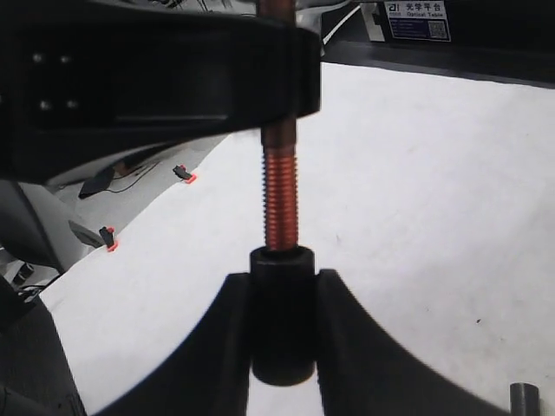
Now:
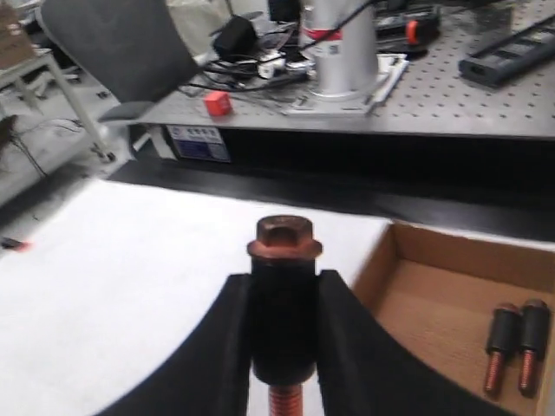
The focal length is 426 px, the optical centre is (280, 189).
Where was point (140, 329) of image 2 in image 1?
[370, 187]
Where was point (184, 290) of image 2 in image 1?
[411, 159]
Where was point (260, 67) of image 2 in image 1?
out of view
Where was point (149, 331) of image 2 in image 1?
[379, 189]
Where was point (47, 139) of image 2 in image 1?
hidden
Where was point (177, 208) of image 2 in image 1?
[396, 85]
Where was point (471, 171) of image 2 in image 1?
out of view
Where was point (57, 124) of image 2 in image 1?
hidden
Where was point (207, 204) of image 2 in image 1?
[429, 81]
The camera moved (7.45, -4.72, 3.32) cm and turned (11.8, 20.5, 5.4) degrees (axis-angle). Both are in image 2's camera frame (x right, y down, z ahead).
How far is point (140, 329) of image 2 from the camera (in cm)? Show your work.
Match in image 1: (370, 187)
Lens distortion: small
With the camera's turn undone = (370, 187) rotated by (-11.8, -20.5, -5.4) degrees = (219, 275)
Disparity in x = 219 − 140 = 79 px
Pixels from centre = 219 − 280 = -61 px
Depth = (focal length × move right − pixels from centre × move ahead) ÷ disparity = (426 × 7.45 − (-61) × 3.32) ÷ 79 = (3173.7 − (-202.52)) ÷ 79 = 3376.22 ÷ 79 = 42.7 cm
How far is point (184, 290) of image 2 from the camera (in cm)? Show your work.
Match in image 1: (411, 159)
Lens distortion: small
With the camera's turn undone = (411, 159) rotated by (-11.8, -20.5, -5.4) degrees = (255, 243)
Disparity in x = 255 − 184 = 71 px
Pixels from centre = 255 − 280 = -25 px
Depth = (focal length × move right − pixels from centre × move ahead) ÷ disparity = (426 × 7.45 − (-25) × 3.32) ÷ 71 = (3173.7 − (-83)) ÷ 71 = 3256.7 ÷ 71 = 45.9 cm
